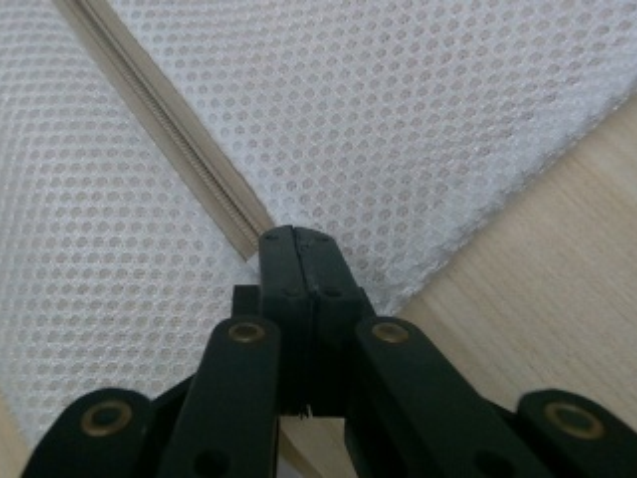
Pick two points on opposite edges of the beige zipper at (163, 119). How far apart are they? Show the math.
True span ~ 1.4 cm
Endpoints: (147, 132), (185, 104)
Span in the image = sqrt((185 - 147)**2 + (132 - 104)**2) = 47 px
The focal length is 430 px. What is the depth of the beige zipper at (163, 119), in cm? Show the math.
Depth = focal length * true span / span in the image = 430 * 1.4 / 47 = 12.8 cm
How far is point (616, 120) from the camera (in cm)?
10.7
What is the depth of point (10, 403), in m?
0.12
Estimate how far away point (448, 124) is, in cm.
11.1
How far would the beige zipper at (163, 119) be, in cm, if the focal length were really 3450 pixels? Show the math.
Depth = focal length * true span / span in the image = 3450 * 1.4 / 47 = 102.8 cm
